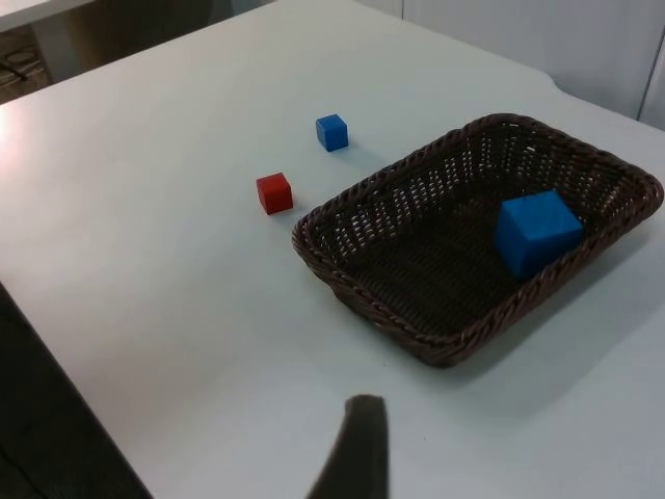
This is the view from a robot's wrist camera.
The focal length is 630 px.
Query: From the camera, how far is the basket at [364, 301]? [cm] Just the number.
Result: 47
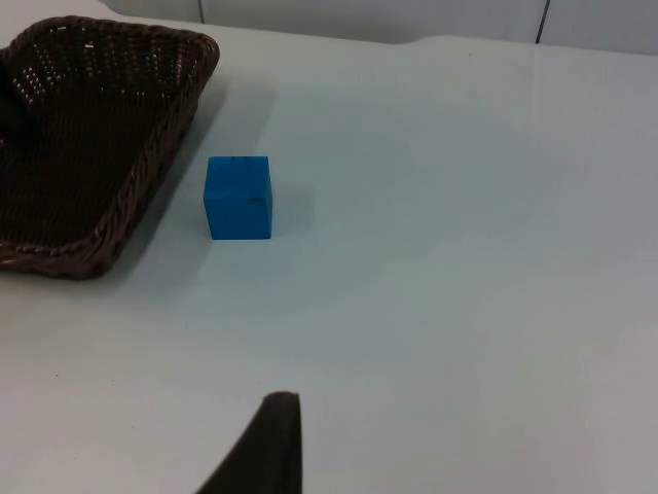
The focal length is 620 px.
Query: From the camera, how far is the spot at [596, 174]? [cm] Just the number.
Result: 55
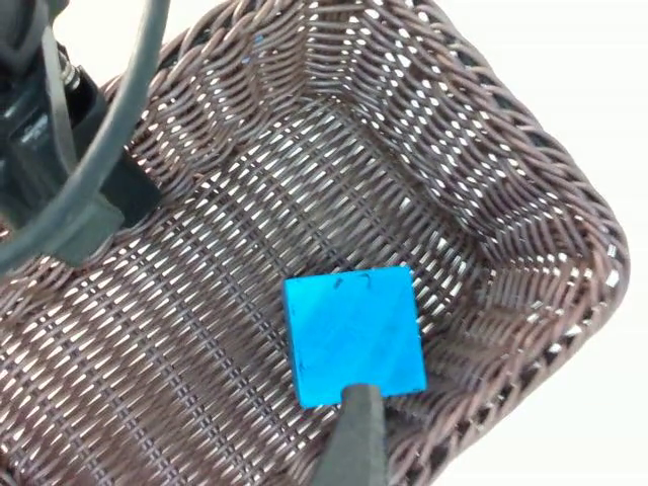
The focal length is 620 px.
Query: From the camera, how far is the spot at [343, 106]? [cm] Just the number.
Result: 34
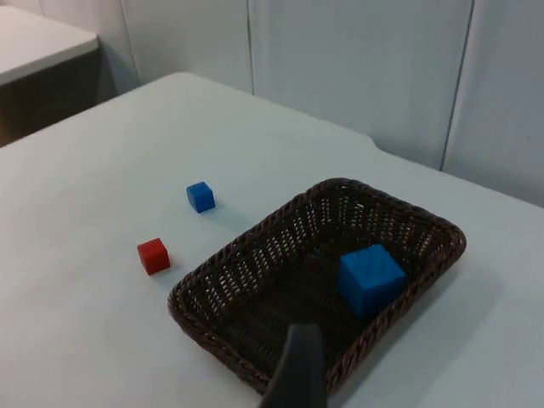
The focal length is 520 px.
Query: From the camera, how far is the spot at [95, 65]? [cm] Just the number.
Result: 138
